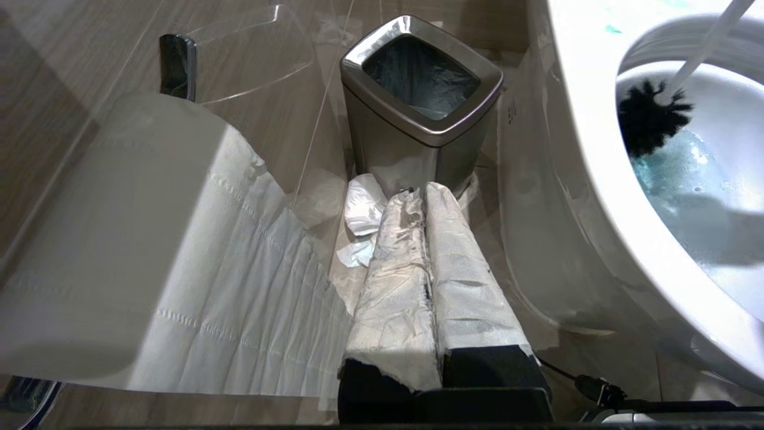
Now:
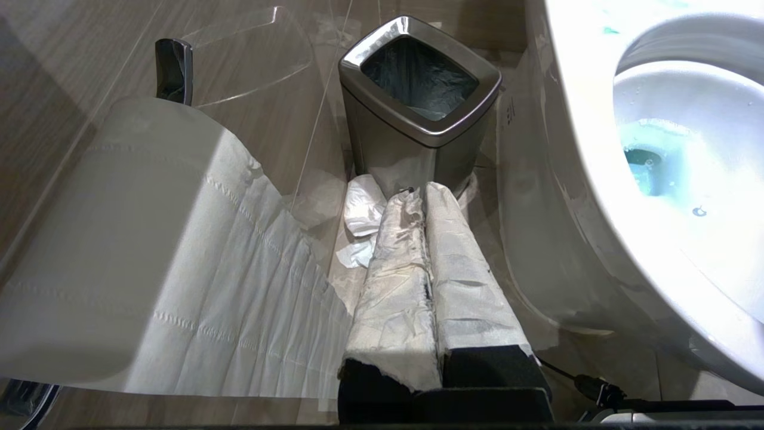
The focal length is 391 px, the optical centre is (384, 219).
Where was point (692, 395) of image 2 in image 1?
[693, 396]
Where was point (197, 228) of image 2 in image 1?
[200, 225]
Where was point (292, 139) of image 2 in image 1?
[293, 138]
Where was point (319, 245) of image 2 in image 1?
[320, 244]
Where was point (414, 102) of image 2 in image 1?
[415, 101]
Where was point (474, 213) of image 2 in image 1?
[475, 213]
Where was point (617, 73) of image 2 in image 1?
[620, 72]
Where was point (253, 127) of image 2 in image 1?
[255, 125]
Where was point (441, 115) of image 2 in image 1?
[442, 114]
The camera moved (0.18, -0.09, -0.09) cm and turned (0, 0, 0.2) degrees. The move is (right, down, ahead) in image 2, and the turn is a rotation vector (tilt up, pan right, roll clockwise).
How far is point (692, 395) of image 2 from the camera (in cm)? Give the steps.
In image 1: (693, 396)
Lens distortion: small
Without the rotation = (693, 396) rotated by (0, 0, -0.2) degrees = (694, 395)
Parallax in x = 694 - 692 = 2 px, too small to triangulate
Depth by eye ≈ 65.4 cm
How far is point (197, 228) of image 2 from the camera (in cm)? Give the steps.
In image 1: (200, 225)
Lens distortion: small
Without the rotation = (200, 225) rotated by (0, 0, -0.2) degrees = (200, 226)
Parallax in x = 200 - 197 = 3 px, too small to triangulate
Depth by eye ≈ 14.4 cm
